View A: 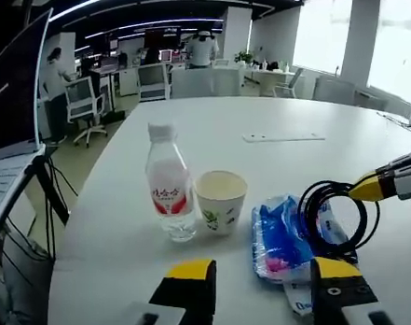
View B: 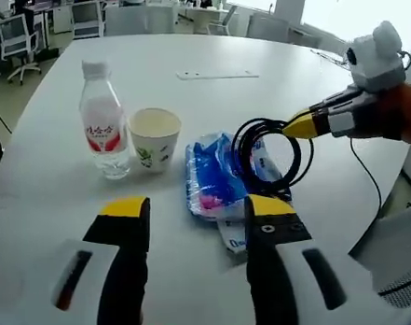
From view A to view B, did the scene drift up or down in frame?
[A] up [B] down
A
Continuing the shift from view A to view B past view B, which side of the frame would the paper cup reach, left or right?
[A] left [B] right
A
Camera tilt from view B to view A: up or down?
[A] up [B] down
A
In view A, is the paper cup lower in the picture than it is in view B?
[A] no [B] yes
B
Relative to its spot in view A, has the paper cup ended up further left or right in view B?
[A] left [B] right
A
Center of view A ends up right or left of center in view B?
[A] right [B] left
B
